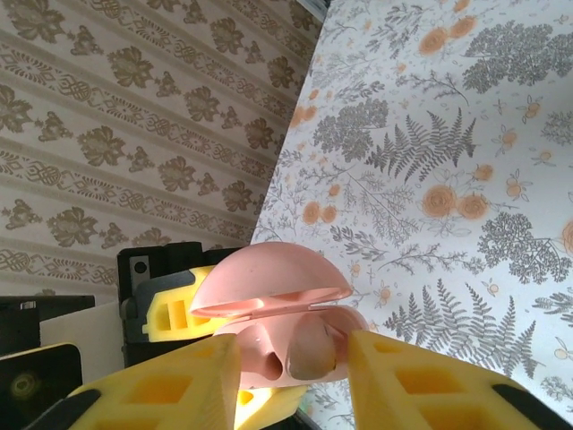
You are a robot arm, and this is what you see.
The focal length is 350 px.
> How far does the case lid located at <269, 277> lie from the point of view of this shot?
around 9.1 cm
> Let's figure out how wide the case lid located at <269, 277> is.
around 2.0 cm
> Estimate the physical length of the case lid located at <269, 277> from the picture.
around 3.9 cm
